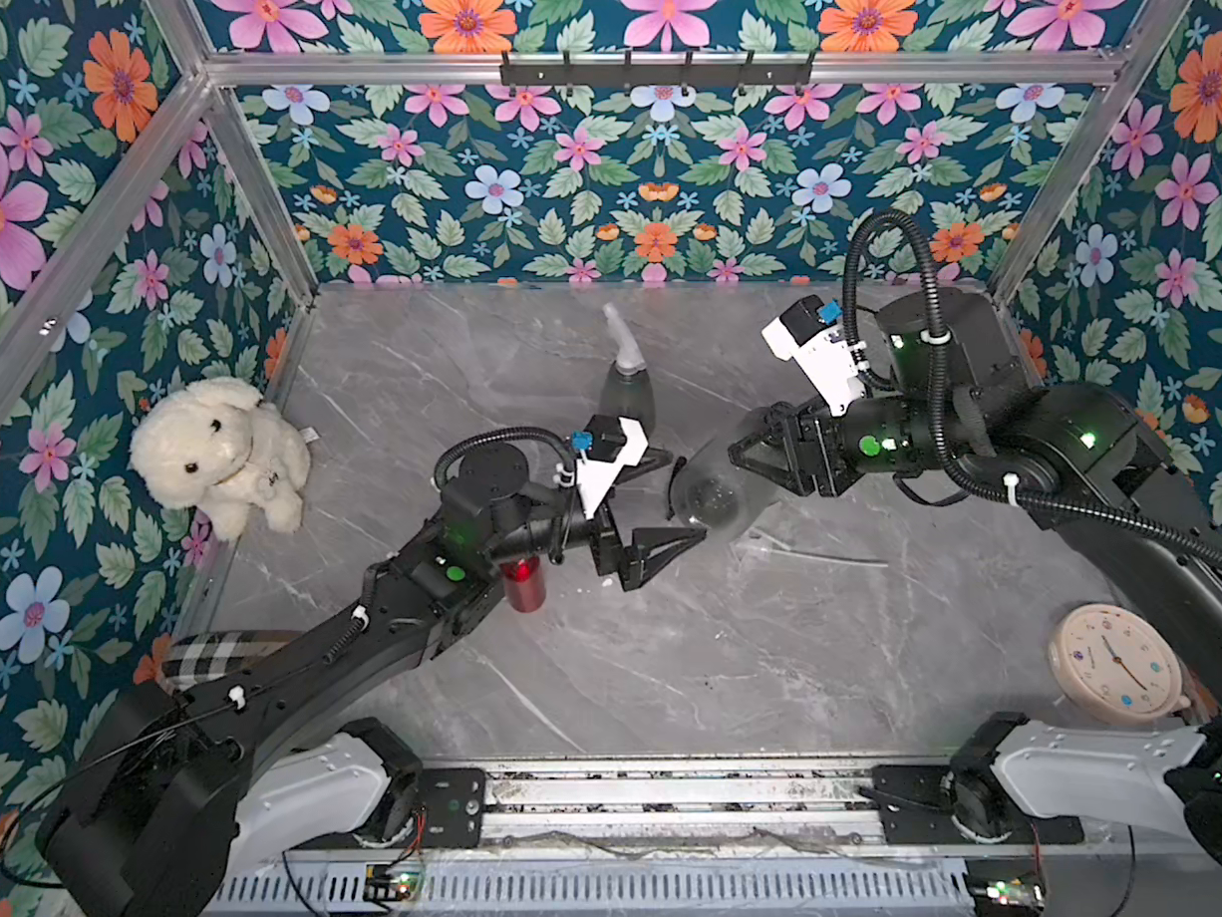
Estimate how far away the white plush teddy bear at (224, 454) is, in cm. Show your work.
True size: about 21.7 cm
Edges: (148, 405), (301, 503)
Apparent size = sqrt((301 - 148)^2 + (503 - 405)^2) = 182 px
Focal length: about 730 px
Depth = focal length * true size / apparent size = 730 * 21.7 / 182 = 87.0 cm
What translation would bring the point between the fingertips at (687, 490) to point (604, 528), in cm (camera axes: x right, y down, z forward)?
-7.8, 1.9, -7.3
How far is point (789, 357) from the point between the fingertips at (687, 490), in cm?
19.0
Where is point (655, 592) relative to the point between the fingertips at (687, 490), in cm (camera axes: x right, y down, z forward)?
-2.0, 16.5, 20.6
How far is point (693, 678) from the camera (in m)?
0.84
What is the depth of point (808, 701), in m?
0.82
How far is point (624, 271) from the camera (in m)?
1.25
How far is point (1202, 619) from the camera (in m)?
0.40
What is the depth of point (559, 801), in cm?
76.8
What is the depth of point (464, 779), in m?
0.77
